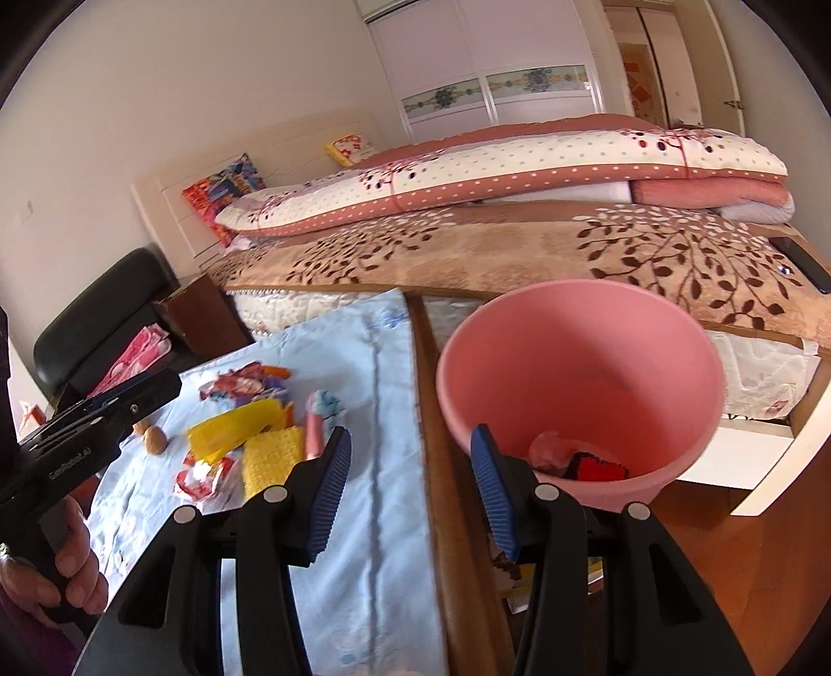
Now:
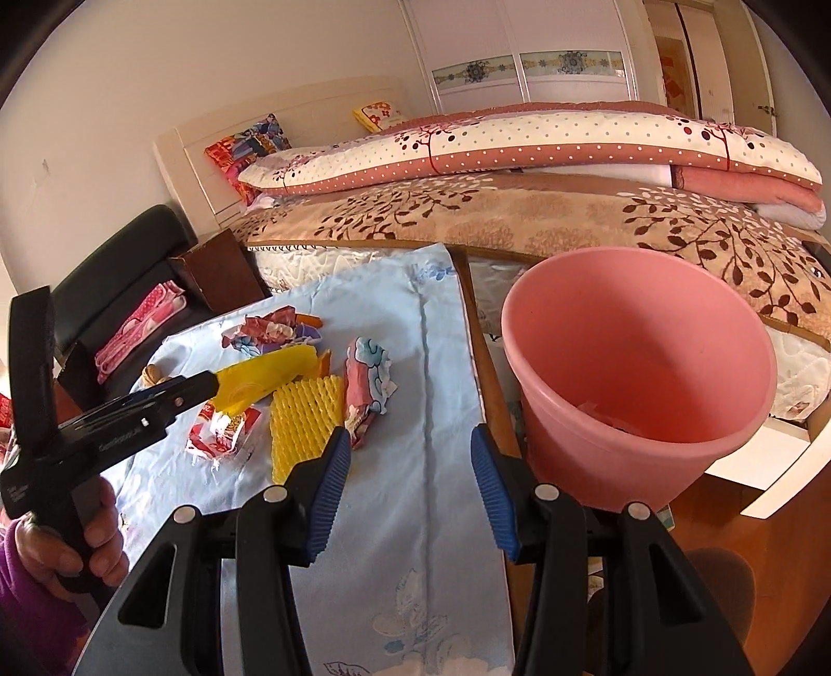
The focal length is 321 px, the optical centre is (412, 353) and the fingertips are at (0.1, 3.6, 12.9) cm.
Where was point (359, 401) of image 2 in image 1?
[315, 450]
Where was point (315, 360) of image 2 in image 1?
[280, 412]
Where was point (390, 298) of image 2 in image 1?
[349, 347]
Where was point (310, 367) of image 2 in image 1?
[276, 419]
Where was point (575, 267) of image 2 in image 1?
[522, 304]
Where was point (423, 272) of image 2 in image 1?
[378, 321]
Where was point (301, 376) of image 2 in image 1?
[269, 427]
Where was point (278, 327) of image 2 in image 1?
[247, 382]
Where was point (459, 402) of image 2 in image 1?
[403, 448]
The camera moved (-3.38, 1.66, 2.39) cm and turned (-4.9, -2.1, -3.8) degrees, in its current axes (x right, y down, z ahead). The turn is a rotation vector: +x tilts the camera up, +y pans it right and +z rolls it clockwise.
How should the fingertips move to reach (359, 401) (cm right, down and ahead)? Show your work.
Match in image 1: (315, 450)
Lens distortion: too large to triangulate
Depth ≈ 20.9 cm
Right of the camera = (x - centre x) · depth / focal length = (359 - 412) · 20.9 / 321 = -3.5 cm
Down from the camera = (y - centre y) · depth / focal length = (401 - 353) · 20.9 / 321 = 3.1 cm
Offset = (right, down, depth) - fingertips = (-3.5, 3.1, 20.9) - (0.1, 3.6, 12.9) = (-3.6, -0.5, 8.0) cm
Would the fingertips close on that exact spot? no
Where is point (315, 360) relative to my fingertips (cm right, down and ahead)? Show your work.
Match in image 1: (280, 412)
Lens distortion: too large to triangulate
Depth ≈ 25.9 cm
Right of the camera ≈ -8.1 cm
Down from the camera ≈ 0.6 cm
Offset = (right, down, depth) - fingertips = (-8.1, 0.6, 25.9) - (0.1, 3.6, 12.9) = (-8.2, -3.0, 13.0) cm
Would the fingertips close on that exact spot? no
